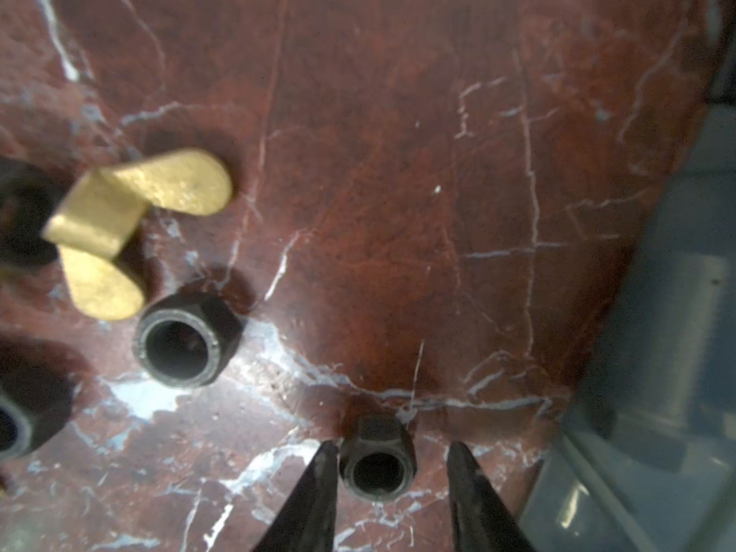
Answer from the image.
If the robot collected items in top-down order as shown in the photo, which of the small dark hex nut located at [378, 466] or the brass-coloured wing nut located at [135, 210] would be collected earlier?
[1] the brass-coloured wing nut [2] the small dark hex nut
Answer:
1
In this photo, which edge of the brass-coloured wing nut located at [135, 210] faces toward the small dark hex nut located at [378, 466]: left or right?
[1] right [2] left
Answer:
1
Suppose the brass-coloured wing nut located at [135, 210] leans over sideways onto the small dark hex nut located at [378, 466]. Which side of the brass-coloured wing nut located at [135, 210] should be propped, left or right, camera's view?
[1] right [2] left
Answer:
1
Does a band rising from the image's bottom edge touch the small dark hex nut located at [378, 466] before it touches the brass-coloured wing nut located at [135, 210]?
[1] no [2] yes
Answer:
2
